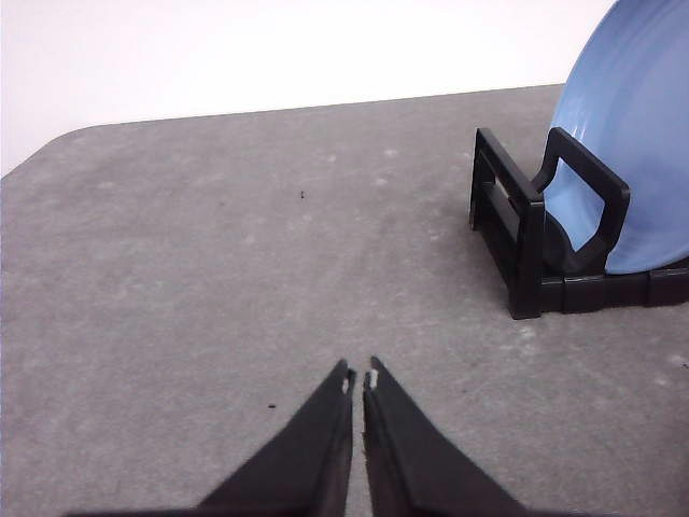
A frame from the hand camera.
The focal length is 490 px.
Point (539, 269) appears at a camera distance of 28.6cm.
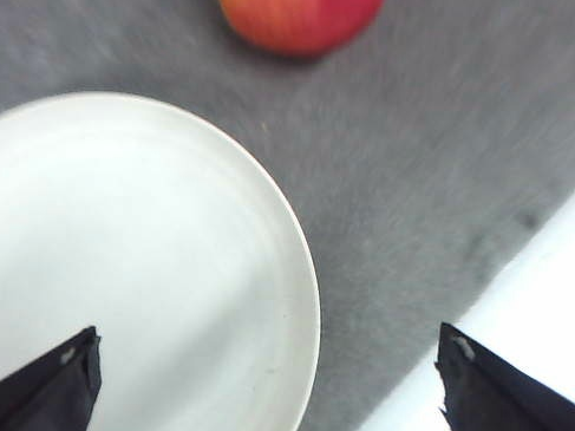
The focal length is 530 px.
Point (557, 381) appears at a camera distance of 25.4cm.
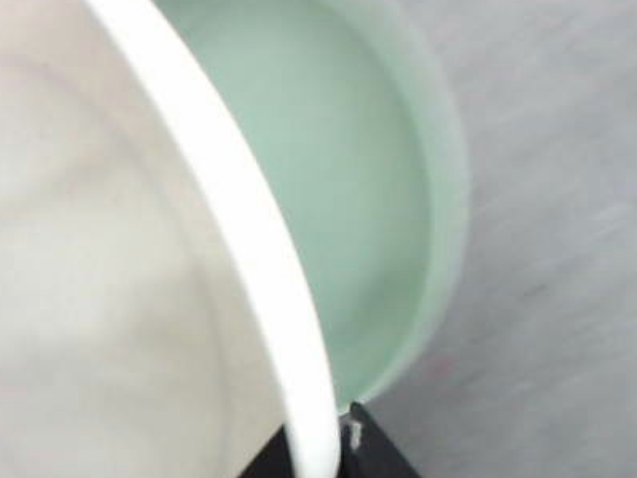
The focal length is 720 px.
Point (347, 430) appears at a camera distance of 11.2cm.
